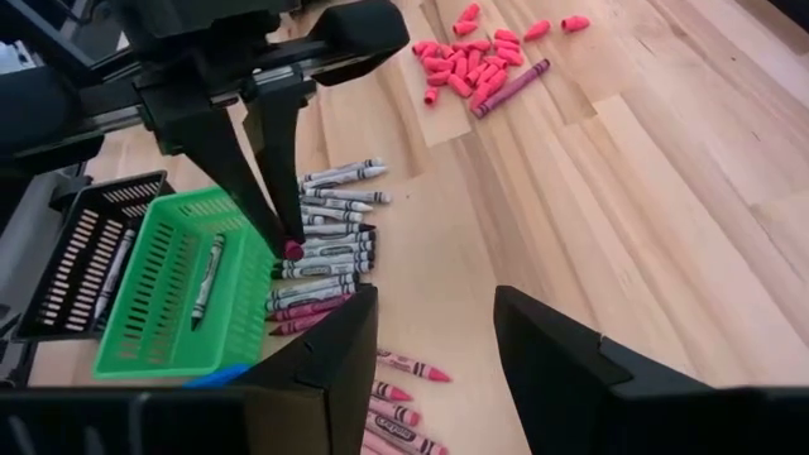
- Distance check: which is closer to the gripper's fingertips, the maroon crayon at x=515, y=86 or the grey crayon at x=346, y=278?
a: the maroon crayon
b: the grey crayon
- b: the grey crayon
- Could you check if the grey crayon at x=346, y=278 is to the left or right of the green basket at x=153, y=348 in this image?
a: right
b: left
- a: right
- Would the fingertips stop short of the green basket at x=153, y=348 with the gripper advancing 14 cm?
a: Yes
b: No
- a: Yes
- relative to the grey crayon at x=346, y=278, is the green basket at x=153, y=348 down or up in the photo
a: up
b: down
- b: down
